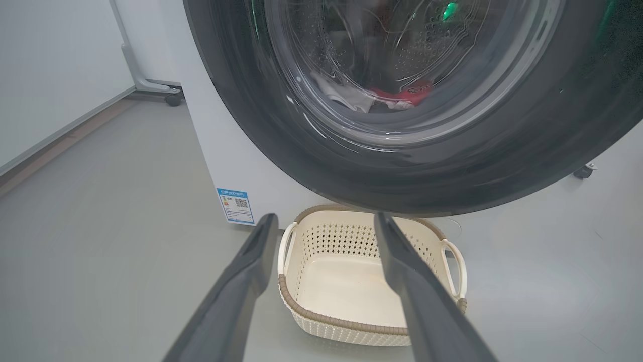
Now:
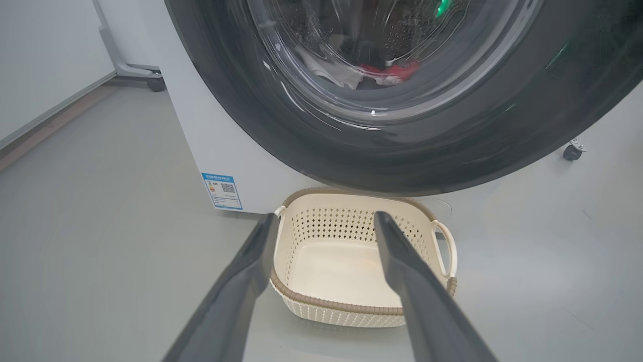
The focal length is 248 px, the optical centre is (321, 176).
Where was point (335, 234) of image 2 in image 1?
[345, 250]
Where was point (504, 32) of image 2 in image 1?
[513, 62]
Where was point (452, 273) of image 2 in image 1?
[462, 294]
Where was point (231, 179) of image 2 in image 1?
[245, 194]
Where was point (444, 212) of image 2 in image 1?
[453, 232]
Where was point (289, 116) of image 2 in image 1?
[304, 138]
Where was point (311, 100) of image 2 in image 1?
[325, 123]
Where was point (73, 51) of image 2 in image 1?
[97, 66]
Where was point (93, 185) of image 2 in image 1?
[111, 195]
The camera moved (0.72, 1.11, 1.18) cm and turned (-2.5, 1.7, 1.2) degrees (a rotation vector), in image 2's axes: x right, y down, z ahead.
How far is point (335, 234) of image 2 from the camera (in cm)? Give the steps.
In image 1: (345, 250)
Lens distortion: small
With the camera's turn undone = (345, 250) rotated by (2.5, -1.7, -1.2) degrees = (339, 238)
Shift in x = 339 - 335 = 4 px, too small to triangulate
Depth by eye ≈ 48.1 cm
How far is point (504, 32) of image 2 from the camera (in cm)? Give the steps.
In image 1: (513, 62)
Lens distortion: too large to triangulate
Depth by eye ≈ 24.5 cm
